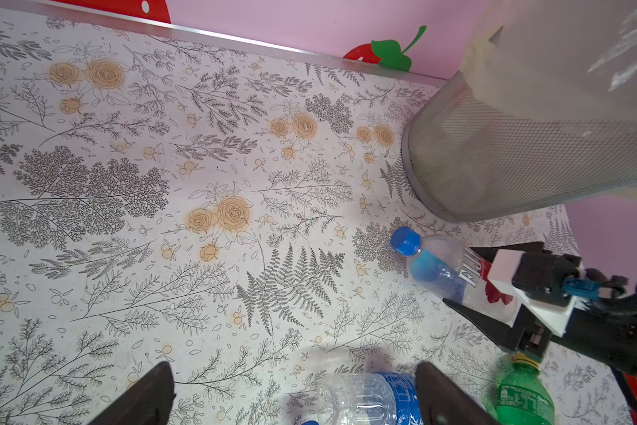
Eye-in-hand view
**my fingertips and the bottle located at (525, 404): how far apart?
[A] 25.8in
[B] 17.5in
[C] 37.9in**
B

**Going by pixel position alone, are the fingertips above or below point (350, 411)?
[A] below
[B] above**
B

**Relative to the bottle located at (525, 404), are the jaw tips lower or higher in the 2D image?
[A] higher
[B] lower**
A

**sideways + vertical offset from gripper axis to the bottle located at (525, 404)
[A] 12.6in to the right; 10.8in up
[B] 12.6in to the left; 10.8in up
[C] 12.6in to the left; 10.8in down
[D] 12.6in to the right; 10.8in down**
D

